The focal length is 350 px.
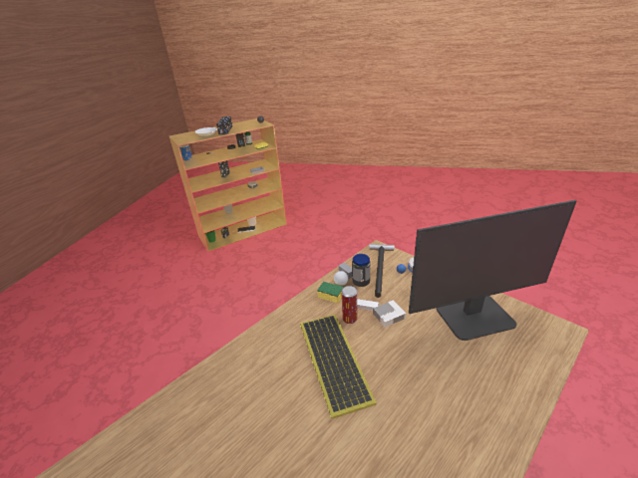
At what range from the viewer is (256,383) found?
104.2cm

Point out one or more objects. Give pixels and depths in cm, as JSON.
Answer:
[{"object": "monitor", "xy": [484, 265], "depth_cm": 107.9}, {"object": "hammer", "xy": [380, 265], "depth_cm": 144.7}, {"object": "jar", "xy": [361, 270], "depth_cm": 132.7}, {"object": "box", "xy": [389, 314], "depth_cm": 120.8}]

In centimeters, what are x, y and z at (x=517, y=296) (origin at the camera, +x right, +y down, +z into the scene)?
(128.4, 37.0, 224.8)

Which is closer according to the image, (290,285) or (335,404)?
(335,404)

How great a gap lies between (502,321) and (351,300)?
51.7 cm

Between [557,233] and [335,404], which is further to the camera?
[557,233]

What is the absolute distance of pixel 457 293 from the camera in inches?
43.92

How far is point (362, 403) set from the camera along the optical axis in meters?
0.953

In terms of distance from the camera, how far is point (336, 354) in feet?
3.590

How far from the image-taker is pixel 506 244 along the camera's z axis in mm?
1054

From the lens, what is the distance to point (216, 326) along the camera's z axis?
219.6cm

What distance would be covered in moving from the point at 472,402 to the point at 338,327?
44.9cm

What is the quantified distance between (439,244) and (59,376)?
2.169 meters

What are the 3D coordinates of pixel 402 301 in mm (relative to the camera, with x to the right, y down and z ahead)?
(310, 232, 1297)

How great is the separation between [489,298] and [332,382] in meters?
0.669

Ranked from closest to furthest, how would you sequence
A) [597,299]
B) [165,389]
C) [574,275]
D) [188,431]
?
[188,431], [165,389], [597,299], [574,275]

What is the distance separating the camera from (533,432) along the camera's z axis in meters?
0.874

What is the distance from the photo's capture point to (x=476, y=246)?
1.027 meters
